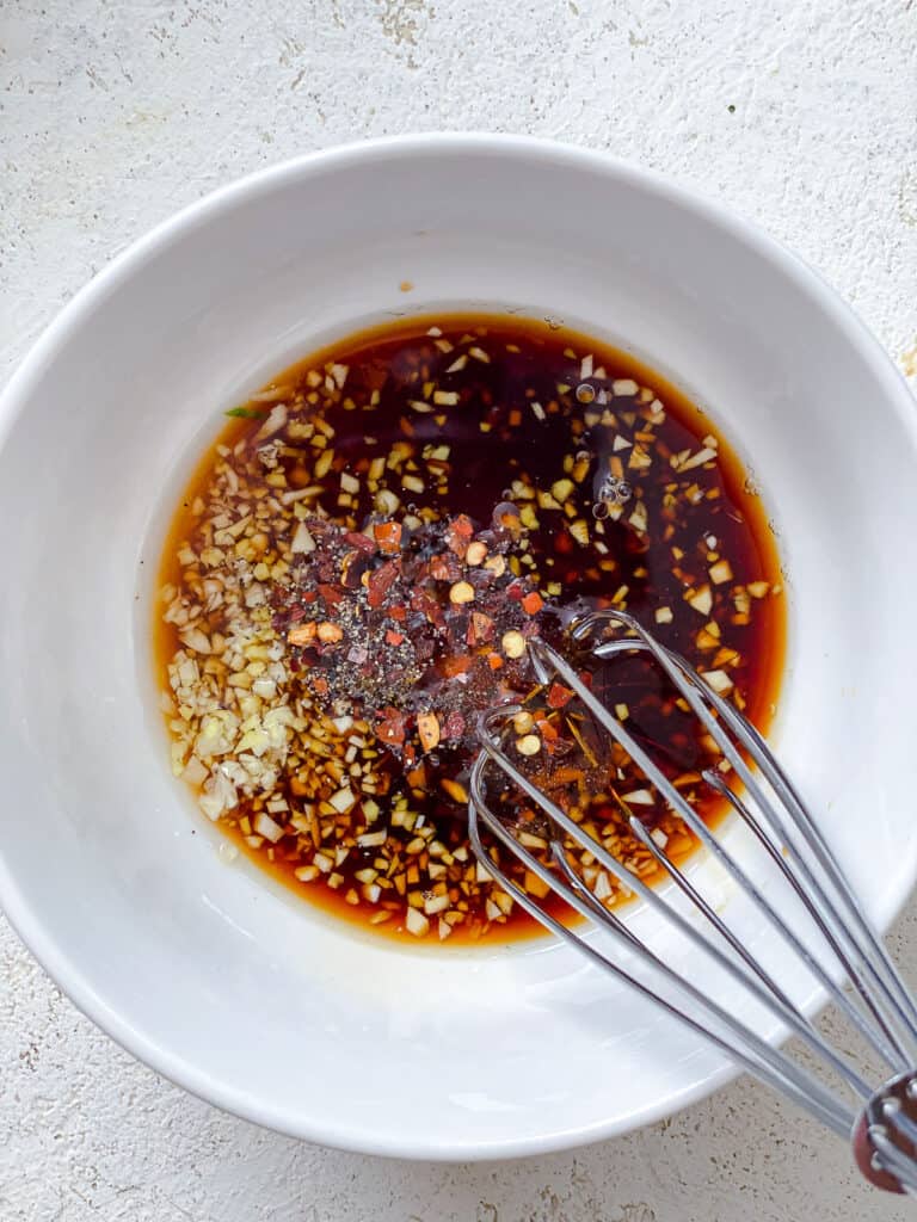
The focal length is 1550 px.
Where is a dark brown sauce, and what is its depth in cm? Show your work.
Pixel: (566, 569)
Edges: (463, 315), (645, 872)
Size in the image = √((645 - 463)² + (872 - 315)²) = 586 px
Real size ≈ 9.6 cm
Depth = focal length · real size / size in the image = 1550 · 9.6 / 586 = 25.4 cm
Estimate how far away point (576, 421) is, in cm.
25.3
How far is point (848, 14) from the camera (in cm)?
24.6
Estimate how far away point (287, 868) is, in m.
0.26
